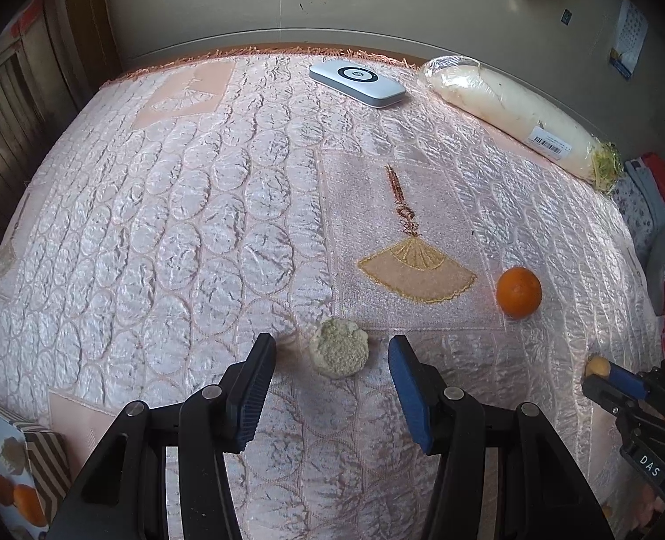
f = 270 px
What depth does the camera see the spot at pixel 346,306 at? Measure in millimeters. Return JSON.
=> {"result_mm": 141}
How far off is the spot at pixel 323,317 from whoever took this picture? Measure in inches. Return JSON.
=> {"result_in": 5.4}
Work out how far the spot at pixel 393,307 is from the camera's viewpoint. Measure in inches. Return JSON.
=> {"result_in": 5.7}
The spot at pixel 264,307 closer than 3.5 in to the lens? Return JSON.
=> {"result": false}
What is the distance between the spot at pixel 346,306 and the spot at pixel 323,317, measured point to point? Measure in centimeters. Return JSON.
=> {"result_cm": 1.4}
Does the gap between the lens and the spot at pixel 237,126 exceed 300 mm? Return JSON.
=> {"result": false}
